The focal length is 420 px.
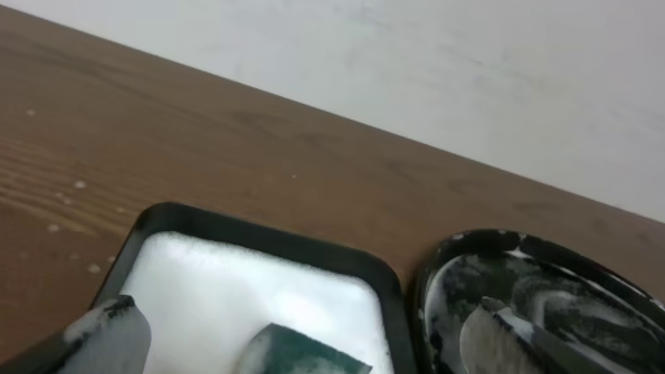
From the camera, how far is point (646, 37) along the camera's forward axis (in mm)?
581

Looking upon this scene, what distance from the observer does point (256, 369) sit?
0.226m

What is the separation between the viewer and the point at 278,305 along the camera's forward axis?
0.928 ft

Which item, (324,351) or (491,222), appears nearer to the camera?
(324,351)

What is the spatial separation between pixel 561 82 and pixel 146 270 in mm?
598

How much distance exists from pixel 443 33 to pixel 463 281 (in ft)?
1.082

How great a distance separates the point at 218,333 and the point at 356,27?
427 mm

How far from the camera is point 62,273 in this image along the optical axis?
0.257 metres

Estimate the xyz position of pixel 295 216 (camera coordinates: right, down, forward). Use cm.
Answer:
(-3.5, 2.7, 39.4)

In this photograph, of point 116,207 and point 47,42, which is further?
point 47,42

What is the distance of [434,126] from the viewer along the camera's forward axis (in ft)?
2.093

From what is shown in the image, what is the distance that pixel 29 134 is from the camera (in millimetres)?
343

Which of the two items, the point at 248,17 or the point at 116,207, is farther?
the point at 248,17

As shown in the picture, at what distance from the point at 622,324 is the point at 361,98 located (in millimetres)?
396

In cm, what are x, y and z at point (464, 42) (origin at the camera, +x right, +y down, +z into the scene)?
(17.5, -19.3, 56.4)

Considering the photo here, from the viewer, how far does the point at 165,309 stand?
0.248 m

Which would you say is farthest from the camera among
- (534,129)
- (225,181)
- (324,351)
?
(534,129)

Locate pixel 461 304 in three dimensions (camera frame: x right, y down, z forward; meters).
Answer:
(0.110, 0.101, 0.373)

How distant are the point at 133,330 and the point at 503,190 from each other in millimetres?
603

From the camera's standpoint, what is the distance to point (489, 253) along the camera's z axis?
44.8 cm

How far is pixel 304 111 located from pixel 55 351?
539 millimetres

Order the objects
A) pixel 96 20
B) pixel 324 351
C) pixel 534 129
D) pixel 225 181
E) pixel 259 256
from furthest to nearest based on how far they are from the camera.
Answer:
pixel 534 129, pixel 96 20, pixel 225 181, pixel 259 256, pixel 324 351

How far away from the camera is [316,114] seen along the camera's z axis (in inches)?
23.18
